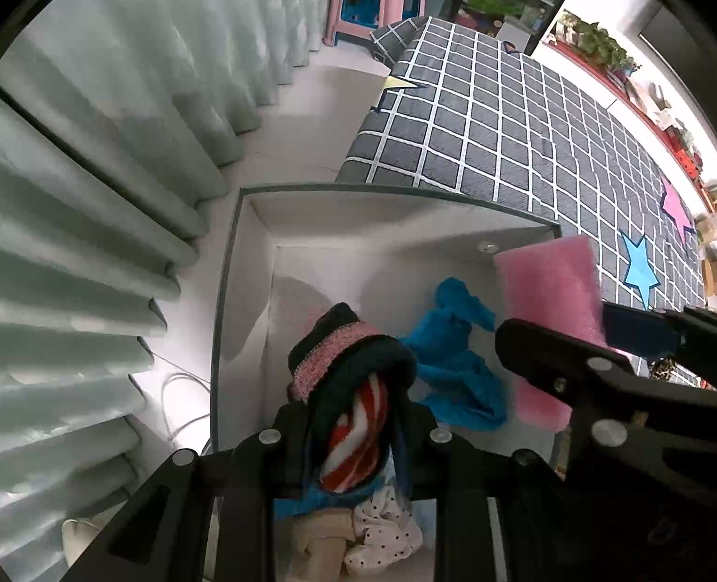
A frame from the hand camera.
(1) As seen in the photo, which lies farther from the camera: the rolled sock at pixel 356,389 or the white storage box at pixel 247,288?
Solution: The white storage box
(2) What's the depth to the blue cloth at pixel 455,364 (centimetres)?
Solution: Approx. 19.7cm
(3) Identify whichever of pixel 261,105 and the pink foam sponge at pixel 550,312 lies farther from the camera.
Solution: Pixel 261,105
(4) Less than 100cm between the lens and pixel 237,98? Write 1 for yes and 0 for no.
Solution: 1
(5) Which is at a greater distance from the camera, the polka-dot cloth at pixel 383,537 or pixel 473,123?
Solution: Pixel 473,123
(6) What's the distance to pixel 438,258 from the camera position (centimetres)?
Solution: Approx. 23.6cm
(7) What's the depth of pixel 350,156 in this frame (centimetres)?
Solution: Approx. 26.0cm
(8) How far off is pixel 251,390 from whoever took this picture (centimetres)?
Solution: Approx. 17.9cm
